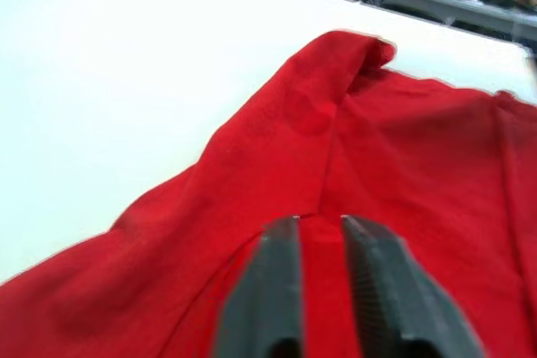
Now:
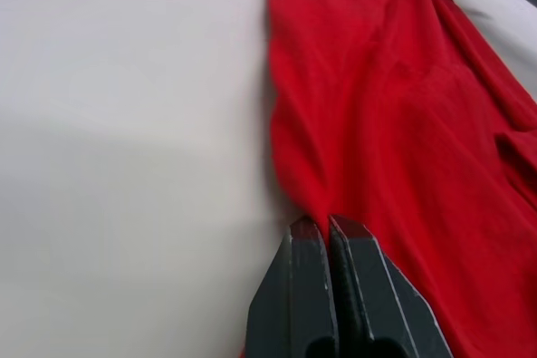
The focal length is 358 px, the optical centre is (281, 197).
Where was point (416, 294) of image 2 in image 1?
on the gripper
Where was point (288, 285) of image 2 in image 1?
on the gripper
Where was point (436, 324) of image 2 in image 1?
on the gripper
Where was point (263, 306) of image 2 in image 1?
on the gripper
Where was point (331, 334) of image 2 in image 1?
on the gripper
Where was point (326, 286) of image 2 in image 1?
on the gripper
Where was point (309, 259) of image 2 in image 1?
on the gripper
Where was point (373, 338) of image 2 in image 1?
on the gripper
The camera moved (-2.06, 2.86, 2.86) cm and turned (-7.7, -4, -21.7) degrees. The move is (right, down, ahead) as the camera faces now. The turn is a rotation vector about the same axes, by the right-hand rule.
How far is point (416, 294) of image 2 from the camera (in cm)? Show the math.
Same point in image 1: it moves with the camera, so can't triangulate
Estimated depth ≈ 6.4 cm
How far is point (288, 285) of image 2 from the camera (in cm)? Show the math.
Same point in image 1: it moves with the camera, so can't triangulate
Estimated depth ≈ 6.5 cm
